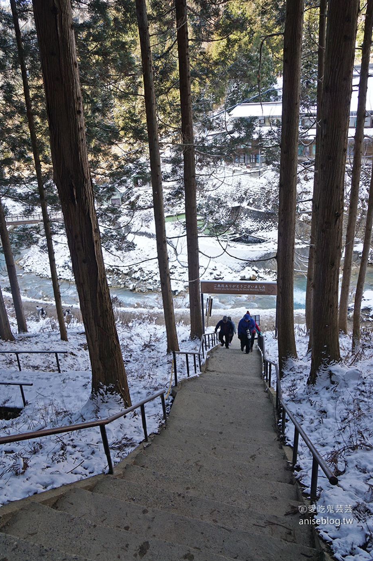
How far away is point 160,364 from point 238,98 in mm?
10524

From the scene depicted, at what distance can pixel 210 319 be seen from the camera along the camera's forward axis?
20027 millimetres

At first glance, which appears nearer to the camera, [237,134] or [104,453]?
[104,453]

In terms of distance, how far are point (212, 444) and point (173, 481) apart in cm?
109

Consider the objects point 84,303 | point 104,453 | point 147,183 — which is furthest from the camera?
point 147,183

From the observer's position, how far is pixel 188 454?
13.4 ft

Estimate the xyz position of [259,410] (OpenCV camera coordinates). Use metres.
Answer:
(1.32, 2.35, 5.56)

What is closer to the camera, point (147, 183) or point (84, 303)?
point (84, 303)

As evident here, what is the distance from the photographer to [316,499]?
117 inches

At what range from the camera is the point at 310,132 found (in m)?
27.1

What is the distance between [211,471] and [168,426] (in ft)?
4.70

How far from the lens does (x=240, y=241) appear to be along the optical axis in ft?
91.7

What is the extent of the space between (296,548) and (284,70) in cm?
760

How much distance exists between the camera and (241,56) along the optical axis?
33.8 feet

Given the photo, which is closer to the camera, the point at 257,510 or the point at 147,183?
the point at 257,510

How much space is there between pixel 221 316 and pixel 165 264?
1193cm

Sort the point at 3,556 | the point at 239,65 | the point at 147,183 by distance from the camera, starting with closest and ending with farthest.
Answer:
the point at 3,556, the point at 239,65, the point at 147,183

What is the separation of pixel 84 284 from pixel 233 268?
24.7 metres

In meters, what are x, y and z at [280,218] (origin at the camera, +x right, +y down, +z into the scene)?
(2.28, -1.51, 7.43)

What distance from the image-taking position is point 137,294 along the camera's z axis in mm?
26172

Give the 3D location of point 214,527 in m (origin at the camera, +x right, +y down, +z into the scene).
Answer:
(0.24, 2.11, 2.64)

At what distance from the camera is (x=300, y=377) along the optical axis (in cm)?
685

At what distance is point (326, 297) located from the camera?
5.57 metres
